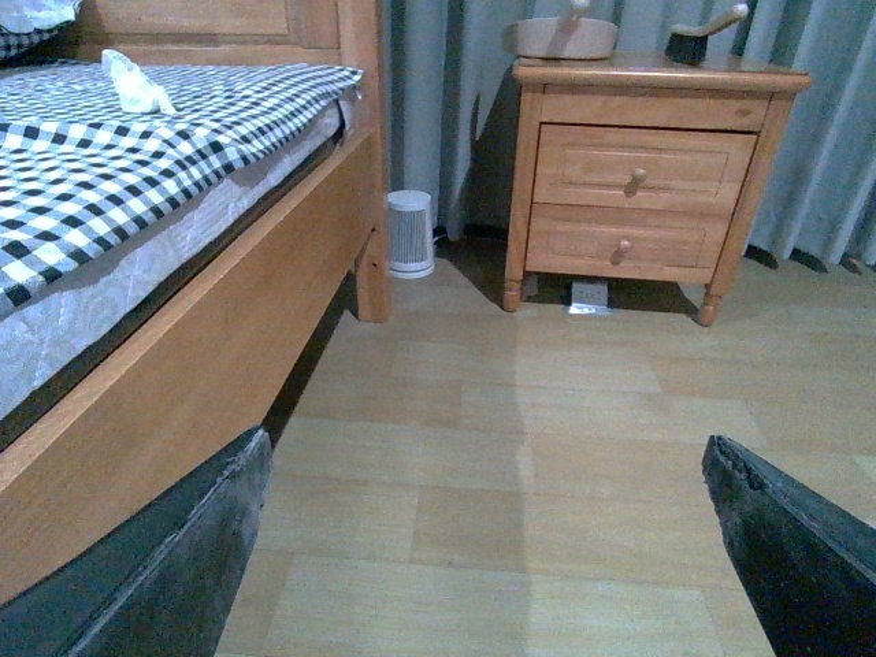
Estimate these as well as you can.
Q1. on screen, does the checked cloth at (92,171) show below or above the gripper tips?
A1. above

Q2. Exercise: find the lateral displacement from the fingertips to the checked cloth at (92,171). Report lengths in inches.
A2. left: 9.6 inches

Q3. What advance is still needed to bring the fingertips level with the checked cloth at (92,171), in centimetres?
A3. 29.9 centimetres

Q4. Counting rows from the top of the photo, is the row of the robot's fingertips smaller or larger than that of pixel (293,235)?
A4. larger

